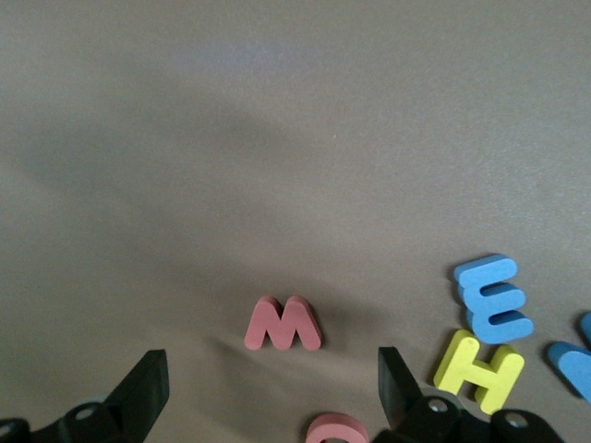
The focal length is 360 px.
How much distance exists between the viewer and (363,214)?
0.16 metres

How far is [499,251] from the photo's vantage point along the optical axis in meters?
0.16

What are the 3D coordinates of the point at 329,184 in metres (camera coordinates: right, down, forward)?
(0.014, -0.017, 0.160)

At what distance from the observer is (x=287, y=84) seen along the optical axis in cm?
15.5

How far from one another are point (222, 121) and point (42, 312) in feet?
0.47

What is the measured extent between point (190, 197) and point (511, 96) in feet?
0.48

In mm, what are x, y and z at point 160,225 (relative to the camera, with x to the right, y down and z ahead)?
(-66, 1, 173)

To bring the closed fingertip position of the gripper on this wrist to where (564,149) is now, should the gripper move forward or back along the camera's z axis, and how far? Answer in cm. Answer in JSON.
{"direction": "back", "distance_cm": 1.8}

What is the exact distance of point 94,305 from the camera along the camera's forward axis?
18.5 cm

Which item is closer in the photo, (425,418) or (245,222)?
(425,418)

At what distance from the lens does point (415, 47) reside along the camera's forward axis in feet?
0.48

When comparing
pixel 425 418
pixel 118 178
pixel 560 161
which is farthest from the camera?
pixel 118 178

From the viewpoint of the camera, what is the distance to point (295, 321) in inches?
6.49

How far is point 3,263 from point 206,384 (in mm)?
125

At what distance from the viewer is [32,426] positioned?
0.662 ft

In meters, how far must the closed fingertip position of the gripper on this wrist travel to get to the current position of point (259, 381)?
0.03

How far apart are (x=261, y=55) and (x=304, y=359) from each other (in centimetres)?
14.3

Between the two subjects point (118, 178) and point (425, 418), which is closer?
point (425, 418)

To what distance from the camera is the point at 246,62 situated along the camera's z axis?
15.5 cm

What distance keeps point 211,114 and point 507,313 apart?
0.523ft

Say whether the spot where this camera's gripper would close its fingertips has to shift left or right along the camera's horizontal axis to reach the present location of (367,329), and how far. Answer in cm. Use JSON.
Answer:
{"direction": "right", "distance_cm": 4.4}

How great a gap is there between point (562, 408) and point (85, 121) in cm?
26.1

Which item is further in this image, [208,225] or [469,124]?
[208,225]

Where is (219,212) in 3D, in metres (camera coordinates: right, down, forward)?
(-0.037, -0.005, 0.168)

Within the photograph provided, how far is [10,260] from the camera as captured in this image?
0.19 m

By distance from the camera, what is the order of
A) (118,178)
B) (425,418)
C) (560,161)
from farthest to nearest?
1. (118,178)
2. (560,161)
3. (425,418)

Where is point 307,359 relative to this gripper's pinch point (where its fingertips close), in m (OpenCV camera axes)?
(0.016, 0.008, 0.012)
